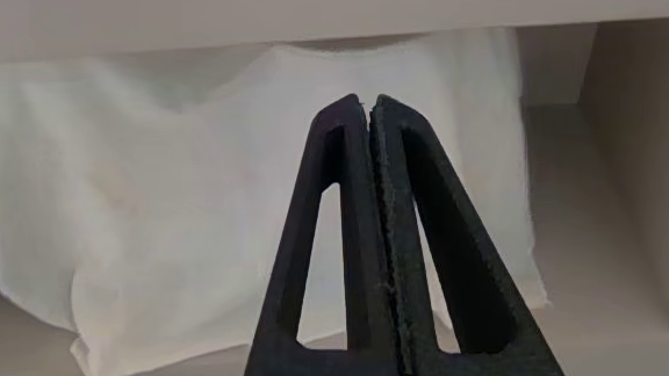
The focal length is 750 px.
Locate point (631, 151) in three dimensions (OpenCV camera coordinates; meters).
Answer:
(0.324, -0.041, 0.840)

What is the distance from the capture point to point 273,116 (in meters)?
0.64

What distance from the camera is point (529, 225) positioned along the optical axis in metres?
0.79

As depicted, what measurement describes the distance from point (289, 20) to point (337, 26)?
0.03 m

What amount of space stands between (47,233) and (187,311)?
15.4cm

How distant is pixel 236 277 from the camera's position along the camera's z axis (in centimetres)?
72.7

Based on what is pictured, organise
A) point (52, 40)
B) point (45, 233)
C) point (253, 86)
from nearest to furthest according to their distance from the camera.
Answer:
point (52, 40) < point (253, 86) < point (45, 233)

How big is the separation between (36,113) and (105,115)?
0.188 ft

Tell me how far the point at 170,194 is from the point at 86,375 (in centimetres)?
21.2

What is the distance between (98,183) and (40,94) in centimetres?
10.0

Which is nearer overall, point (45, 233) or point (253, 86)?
point (253, 86)

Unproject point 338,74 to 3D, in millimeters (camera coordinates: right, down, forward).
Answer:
(2, -92, 606)

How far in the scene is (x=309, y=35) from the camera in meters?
0.46

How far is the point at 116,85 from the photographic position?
613 mm

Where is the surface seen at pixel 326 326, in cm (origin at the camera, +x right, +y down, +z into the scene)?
(-0.9, 13.4, 74.2)

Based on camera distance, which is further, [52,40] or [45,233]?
[45,233]

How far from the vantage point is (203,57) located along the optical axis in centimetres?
60.3

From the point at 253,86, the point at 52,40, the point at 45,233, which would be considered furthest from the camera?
the point at 45,233

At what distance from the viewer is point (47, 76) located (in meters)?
0.60

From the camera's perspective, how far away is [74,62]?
59.1 cm

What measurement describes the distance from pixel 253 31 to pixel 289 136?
0.614 ft

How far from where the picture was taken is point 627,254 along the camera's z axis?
2.711ft
